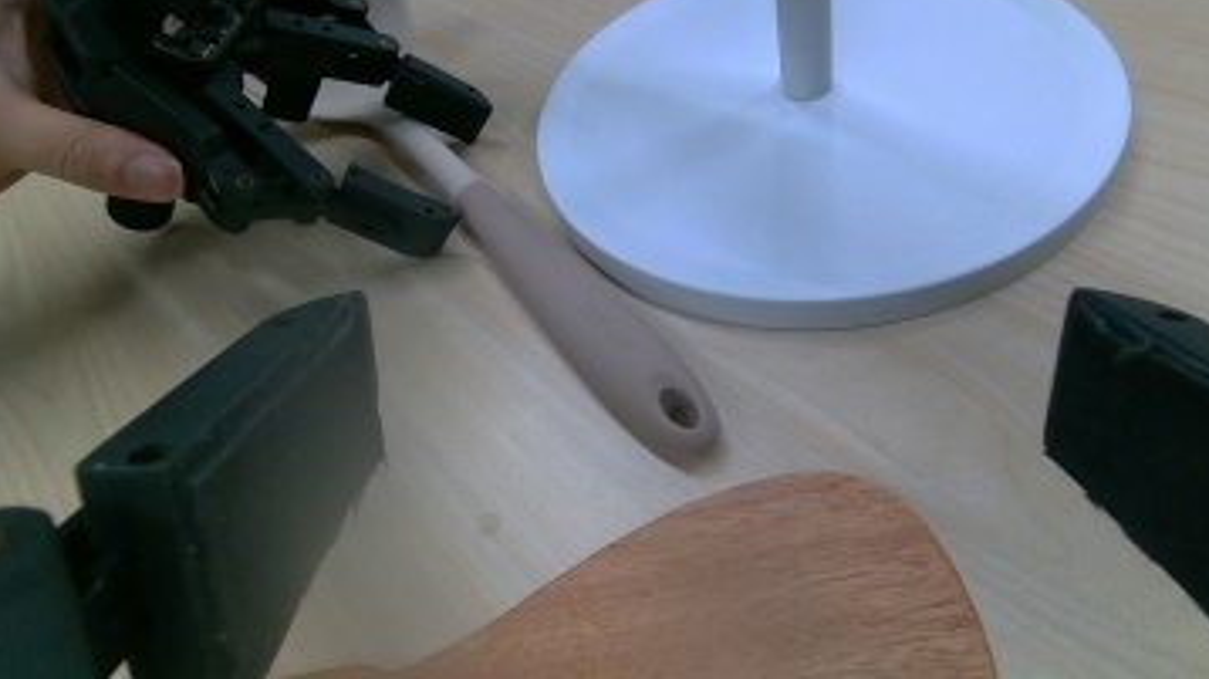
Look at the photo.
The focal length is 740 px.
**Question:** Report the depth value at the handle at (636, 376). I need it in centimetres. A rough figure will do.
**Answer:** The camera is 20cm from the handle at (636, 376).

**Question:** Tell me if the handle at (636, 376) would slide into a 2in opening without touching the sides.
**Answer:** Yes

